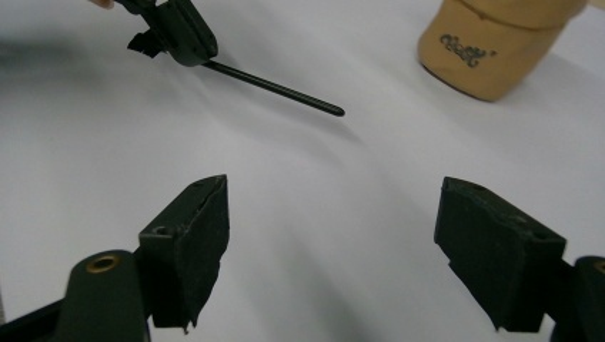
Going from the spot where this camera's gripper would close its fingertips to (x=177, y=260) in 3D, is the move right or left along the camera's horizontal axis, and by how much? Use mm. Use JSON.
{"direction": "left", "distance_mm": 35}

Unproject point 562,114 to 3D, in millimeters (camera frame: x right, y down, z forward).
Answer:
(183, -40, 215)

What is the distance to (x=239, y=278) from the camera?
15.8cm

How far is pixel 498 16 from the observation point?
180mm

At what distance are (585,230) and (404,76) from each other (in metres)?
0.15

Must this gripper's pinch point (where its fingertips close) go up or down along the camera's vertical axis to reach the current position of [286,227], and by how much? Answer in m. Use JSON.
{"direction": "down", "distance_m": 0.023}

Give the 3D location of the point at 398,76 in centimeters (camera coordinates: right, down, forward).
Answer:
(7.6, -7.5, 24.1)

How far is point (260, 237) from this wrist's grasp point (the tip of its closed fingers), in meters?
0.07

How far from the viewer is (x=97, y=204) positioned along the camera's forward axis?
0.19m

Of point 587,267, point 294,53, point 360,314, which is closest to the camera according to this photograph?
point 587,267

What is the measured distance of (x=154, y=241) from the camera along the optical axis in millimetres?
65

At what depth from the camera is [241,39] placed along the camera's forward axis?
0.904 ft

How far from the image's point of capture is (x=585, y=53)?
25.2 cm

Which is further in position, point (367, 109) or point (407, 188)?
point (367, 109)

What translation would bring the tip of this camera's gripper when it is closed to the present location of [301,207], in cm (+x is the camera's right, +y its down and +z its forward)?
(-0.9, 1.2, 6.7)

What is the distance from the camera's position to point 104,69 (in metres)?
0.26

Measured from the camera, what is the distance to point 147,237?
65 millimetres

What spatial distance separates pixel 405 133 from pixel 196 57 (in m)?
0.14

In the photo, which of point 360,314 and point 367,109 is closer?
point 360,314

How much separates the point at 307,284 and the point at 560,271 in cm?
10.9

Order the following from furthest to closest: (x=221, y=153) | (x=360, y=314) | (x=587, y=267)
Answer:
(x=221, y=153), (x=360, y=314), (x=587, y=267)

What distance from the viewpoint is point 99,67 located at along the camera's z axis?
26.0 cm

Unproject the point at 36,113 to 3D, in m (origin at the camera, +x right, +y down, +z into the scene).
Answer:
(-0.200, -0.044, 0.232)

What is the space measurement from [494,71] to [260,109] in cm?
16.0

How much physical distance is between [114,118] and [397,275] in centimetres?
21.8

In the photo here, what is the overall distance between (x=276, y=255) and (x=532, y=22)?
194 mm

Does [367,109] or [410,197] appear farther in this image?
[367,109]
